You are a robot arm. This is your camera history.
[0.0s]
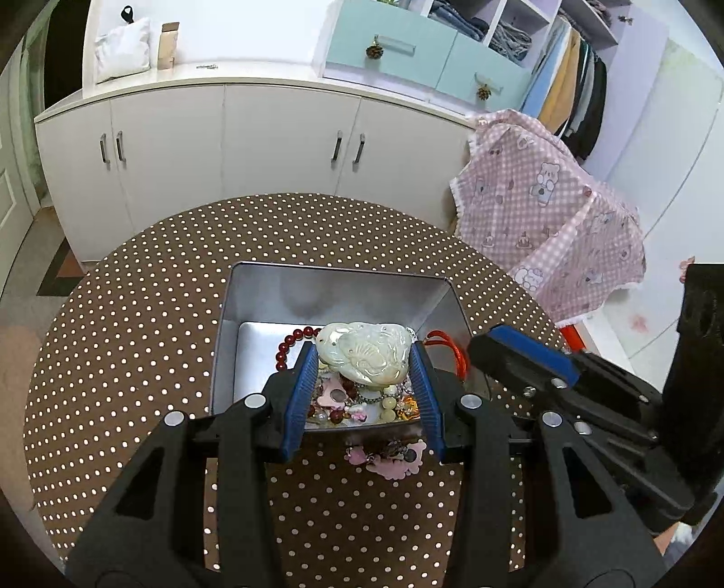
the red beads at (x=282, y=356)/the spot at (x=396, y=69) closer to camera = The red beads at (x=282, y=356).
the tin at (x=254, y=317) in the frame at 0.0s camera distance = 0.19 m.
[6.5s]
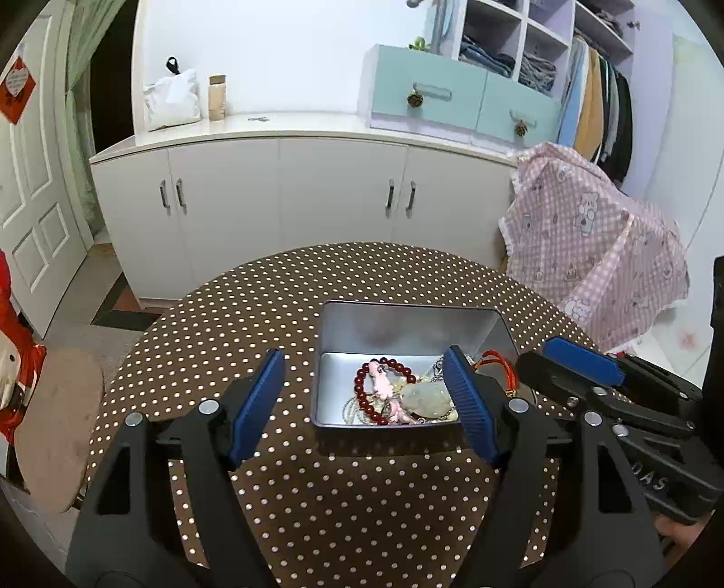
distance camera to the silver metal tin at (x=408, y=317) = 0.21 m.
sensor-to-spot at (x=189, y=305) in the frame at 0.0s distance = 0.19 m.
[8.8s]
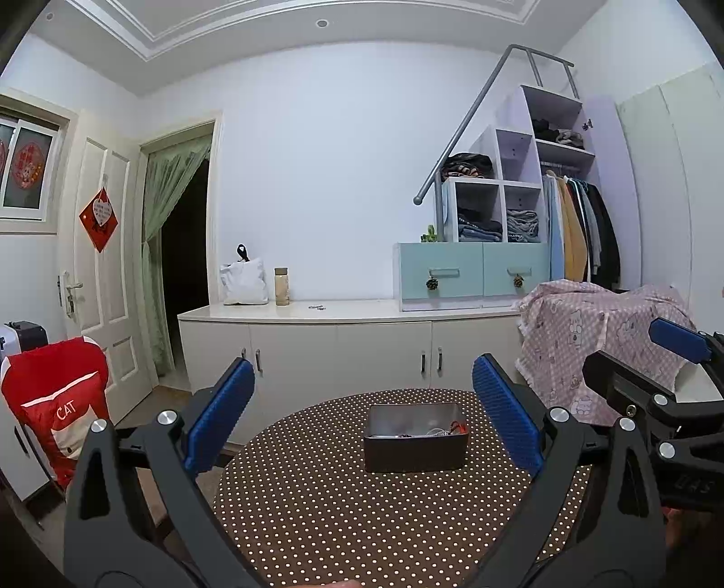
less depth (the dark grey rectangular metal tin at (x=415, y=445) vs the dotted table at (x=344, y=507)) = The dotted table.
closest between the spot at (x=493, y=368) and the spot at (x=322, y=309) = The spot at (x=493, y=368).
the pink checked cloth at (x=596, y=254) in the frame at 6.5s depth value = 0.55 m.
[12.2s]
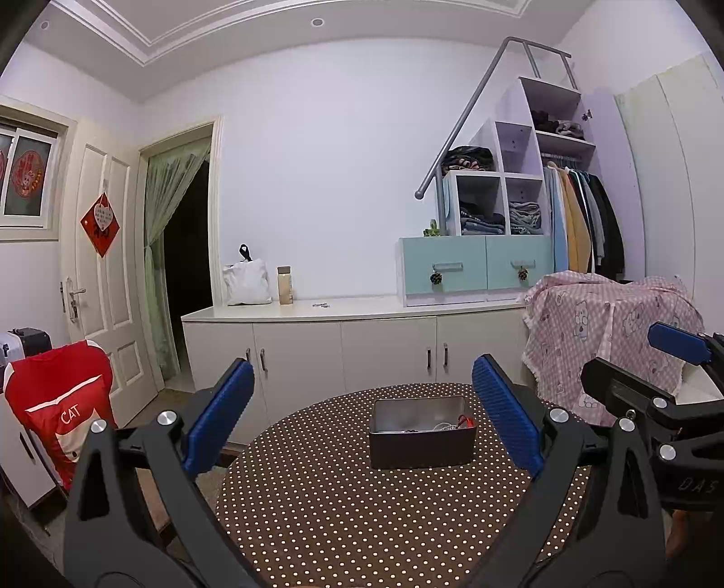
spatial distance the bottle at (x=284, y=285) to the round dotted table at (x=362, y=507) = 1.24 m.
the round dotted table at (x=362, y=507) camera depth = 0.25 m.
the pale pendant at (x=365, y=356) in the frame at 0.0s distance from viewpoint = 0.12 m.
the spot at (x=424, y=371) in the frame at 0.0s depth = 0.09 m.
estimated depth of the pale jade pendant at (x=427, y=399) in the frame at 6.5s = 0.19 m.
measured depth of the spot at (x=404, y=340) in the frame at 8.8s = 1.06 m.
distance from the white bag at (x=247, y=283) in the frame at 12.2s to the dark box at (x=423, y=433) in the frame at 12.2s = 1.32 m.
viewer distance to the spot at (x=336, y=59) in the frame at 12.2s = 1.43 m.
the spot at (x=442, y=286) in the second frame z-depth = 0.33 m.
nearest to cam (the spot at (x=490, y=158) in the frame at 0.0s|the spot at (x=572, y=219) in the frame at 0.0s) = The spot at (x=572, y=219) in the frame at 0.0s.
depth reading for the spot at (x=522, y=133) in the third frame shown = 1.10 m.
